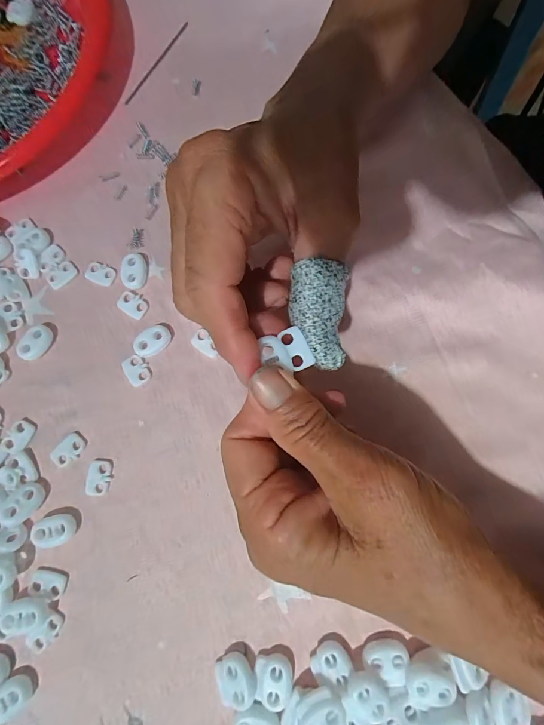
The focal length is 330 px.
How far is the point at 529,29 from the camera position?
40.3cm

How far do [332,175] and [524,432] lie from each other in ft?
0.564

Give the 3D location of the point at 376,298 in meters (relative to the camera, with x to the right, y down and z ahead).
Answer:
(0.063, -0.038, 0.202)

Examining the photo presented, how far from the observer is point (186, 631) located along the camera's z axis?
169 mm

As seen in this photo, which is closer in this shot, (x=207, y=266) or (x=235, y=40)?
(x=207, y=266)

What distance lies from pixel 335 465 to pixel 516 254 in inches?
7.12

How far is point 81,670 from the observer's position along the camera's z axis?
6.55 inches

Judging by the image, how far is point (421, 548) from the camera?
101 mm

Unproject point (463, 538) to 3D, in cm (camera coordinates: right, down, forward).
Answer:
(5.9, 5.5, 10.4)

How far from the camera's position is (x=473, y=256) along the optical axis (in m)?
0.203

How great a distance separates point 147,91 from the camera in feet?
0.781

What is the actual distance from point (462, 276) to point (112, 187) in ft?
0.754

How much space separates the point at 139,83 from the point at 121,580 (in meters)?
0.321

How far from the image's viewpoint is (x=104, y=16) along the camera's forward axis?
245 mm

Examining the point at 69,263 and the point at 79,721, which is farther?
the point at 69,263

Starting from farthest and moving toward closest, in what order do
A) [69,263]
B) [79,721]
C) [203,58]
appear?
[203,58] > [69,263] > [79,721]

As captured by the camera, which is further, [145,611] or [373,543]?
[145,611]

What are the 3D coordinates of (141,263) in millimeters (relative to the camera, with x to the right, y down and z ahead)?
(-80, -61, 206)

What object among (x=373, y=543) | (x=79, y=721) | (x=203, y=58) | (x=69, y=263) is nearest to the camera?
(x=373, y=543)

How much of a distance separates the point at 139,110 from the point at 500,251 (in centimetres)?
25.6

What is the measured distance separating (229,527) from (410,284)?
0.571 feet

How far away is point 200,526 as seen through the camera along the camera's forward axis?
0.179m

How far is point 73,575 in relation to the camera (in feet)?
0.574
